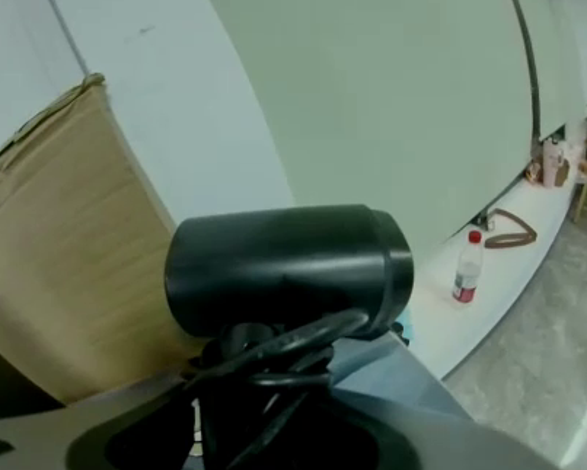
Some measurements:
<question>Can you tell how far the black hair dryer at pixel x=289, y=268 is from the camera (millimetres)?</question>
<answer>102 mm</answer>
<question>What's the as-the-crow-flies distance from the black hair dryer at pixel x=289, y=268 to pixel x=140, y=232 (millimetres)?</question>
<answer>93 mm</answer>
<question>Give me the range from the camera to pixel x=140, y=232. Use millimetres.</question>
<answer>114 mm</answer>
<question>Find the distance between pixel x=61, y=259 and the camera. Use millimetres.</question>
<answer>94 mm</answer>
<question>Looking at this photo, what's the depth of pixel x=147, y=201 (millimetres)?</question>
<answer>112 mm</answer>
<question>What's the spatial distance between pixel x=334, y=157 and pixel x=268, y=361 (millimetres)?</question>
<answer>389 mm</answer>
<question>At what distance from the camera does pixel x=134, y=355 appear (millimetres)?</question>
<answer>129 mm</answer>
<question>For this image, determine the depth of pixel x=334, y=157. Use millimetres.</question>
<answer>405 mm</answer>
